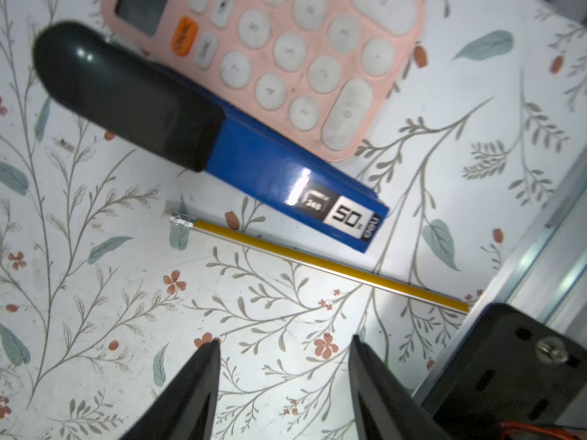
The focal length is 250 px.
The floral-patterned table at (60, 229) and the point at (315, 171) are 164 millimetres apart.
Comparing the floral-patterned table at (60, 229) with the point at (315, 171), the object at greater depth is the floral-patterned table at (60, 229).
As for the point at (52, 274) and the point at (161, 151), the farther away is the point at (52, 274).
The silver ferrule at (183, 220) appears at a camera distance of 144 millimetres.
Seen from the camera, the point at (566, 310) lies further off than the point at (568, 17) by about 30 millimetres.
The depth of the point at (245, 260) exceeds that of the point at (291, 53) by 34 millimetres.
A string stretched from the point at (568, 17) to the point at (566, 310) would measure 154 millimetres.
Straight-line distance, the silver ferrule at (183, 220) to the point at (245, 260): 43 millimetres.
